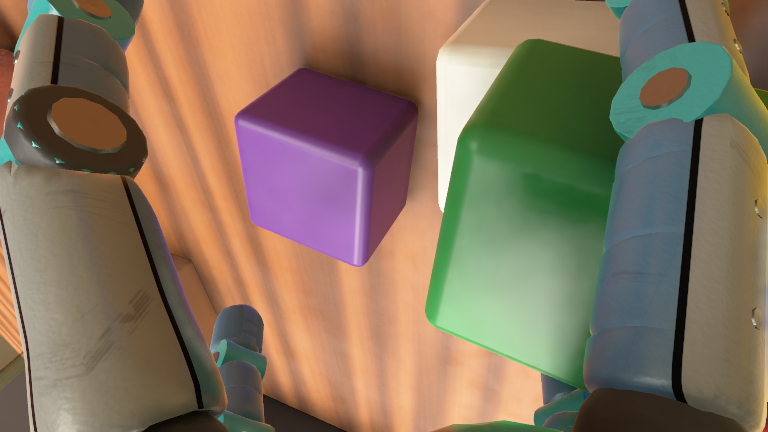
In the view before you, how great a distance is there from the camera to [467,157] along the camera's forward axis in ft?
0.274

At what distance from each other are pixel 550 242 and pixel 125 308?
0.224 ft

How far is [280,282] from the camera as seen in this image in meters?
0.338

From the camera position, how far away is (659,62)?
0.063m

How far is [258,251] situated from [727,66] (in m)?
0.301

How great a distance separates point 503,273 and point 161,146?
10.45 inches

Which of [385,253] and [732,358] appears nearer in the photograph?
[732,358]

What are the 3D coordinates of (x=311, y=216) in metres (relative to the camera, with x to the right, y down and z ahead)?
(-0.029, 0.000, 0.194)

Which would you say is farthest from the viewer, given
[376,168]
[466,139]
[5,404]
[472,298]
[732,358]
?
[5,404]

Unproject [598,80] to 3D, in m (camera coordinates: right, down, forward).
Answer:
(0.043, -0.027, 0.096)

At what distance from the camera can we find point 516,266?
9.4 cm

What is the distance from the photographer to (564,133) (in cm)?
8.1

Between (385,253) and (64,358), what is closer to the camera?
(64,358)

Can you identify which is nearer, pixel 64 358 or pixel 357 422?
pixel 64 358

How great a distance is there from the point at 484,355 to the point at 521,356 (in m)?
0.186

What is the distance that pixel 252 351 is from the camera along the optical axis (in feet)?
0.472

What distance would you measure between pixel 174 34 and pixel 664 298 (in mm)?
248

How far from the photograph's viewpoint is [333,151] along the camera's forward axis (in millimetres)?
169

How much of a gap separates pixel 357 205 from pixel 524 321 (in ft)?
0.295

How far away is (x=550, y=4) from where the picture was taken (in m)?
0.146

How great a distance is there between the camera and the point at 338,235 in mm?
194

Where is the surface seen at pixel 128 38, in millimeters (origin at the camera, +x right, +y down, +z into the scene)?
(-41, -29, 77)

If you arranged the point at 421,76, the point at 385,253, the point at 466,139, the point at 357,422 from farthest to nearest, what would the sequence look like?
1. the point at 357,422
2. the point at 385,253
3. the point at 421,76
4. the point at 466,139
